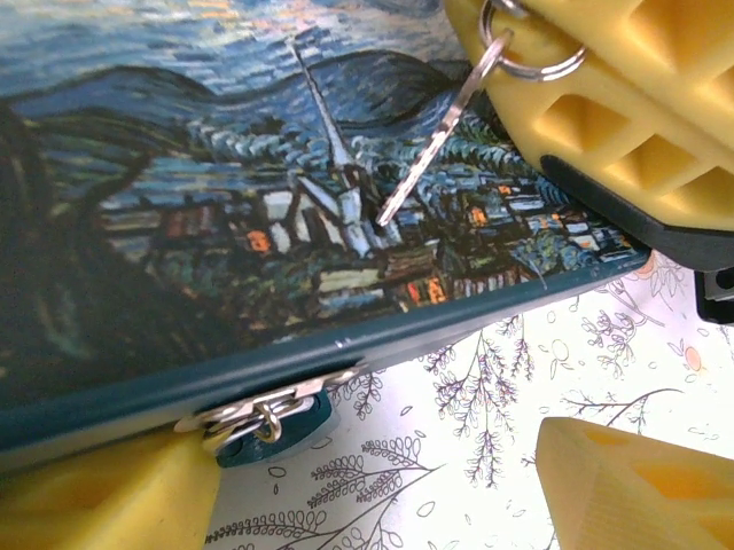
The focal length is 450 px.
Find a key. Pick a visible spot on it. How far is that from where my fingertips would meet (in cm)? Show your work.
Where the fingertips would meet: pixel (379, 439), depth ≈ 9.4 cm
Key: pixel (490, 57), depth ≈ 6.2 cm
Ahead = object depth - fingertip depth = 6.2 - 9.4 = -3.2 cm
Right of the fingertips ≈ 1.5 cm
Down from the fingertips ≈ -6.5 cm
Distance = sqrt(ahead^2 + right^2 + down^2) = sqrt((-3.2)^2 + 1.5^2 + (-6.5)^2) = 7.4 cm
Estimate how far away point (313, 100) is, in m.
0.065
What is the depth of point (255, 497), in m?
0.107
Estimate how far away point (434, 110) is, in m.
0.075
